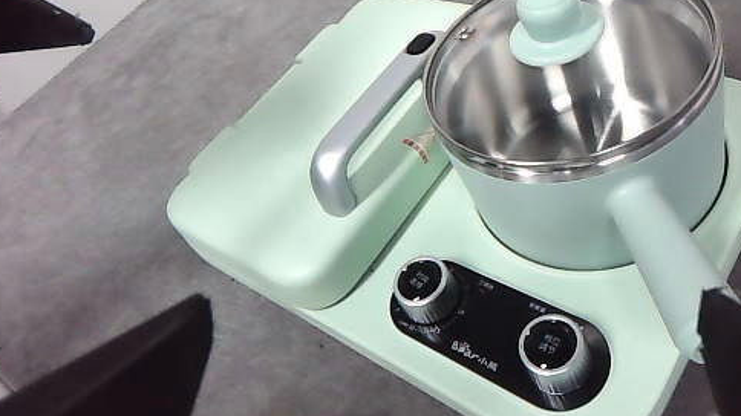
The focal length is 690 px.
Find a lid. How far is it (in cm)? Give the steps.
Location: (584, 63)
Opposite edges: (434, 122), (714, 18)
Size in the image = √((714 - 434)² + (122 - 18)²) = 299 px
Actual size ≈ 15.3 cm
Distance = focal length × actual size / size in the image = 690 × 15.3 / 299 = 35.3 cm
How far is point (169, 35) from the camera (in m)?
0.830
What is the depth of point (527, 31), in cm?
35.2
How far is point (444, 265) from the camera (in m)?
0.386
